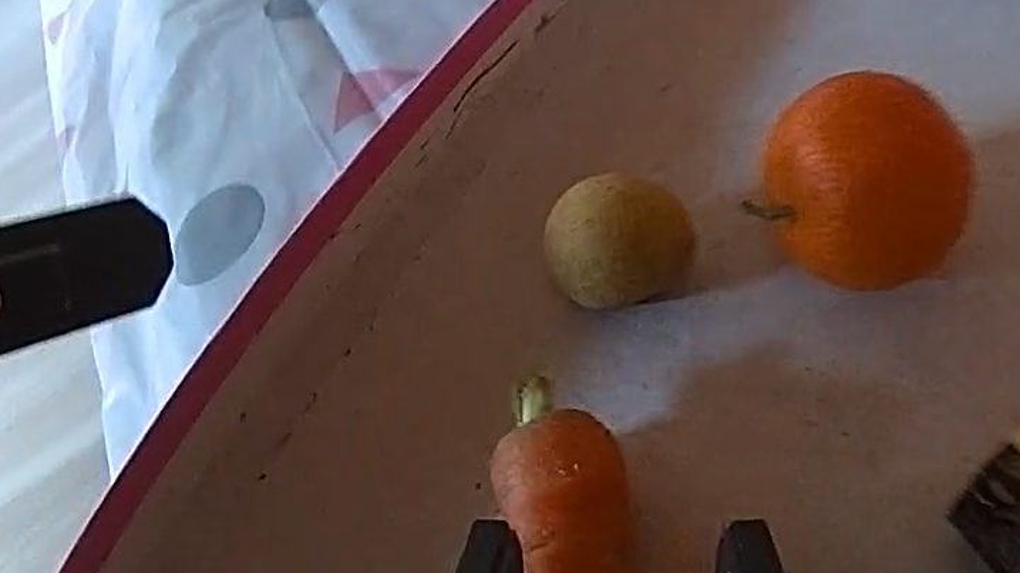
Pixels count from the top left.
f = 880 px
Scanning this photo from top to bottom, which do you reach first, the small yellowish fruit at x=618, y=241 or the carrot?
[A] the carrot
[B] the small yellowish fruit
[B]
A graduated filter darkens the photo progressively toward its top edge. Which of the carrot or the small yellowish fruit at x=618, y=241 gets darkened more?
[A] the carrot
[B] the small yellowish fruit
[B]
